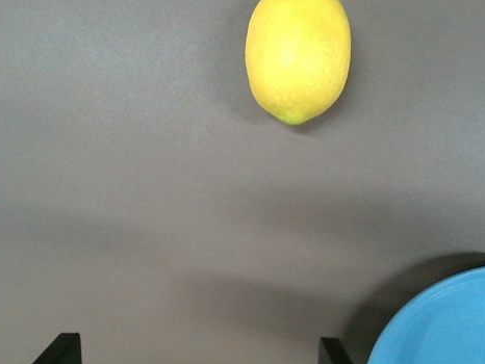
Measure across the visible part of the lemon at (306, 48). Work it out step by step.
Actual span ≈ 5.8 cm
Endpoints: (246, 48), (350, 48)
Span in pixels = 350 - 246 = 104 px
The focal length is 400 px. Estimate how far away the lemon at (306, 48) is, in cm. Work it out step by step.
Distance from the camera = focal length * actual span / span in pixels = 400 * 5.8 / 104 = 22.3 cm
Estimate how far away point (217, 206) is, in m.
0.303
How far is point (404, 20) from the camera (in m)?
0.271
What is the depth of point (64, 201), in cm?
31.2
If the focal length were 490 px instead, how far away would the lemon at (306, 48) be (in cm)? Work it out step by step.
Distance from the camera = focal length * actual span / span in pixels = 490 * 5.8 / 104 = 27.3 cm
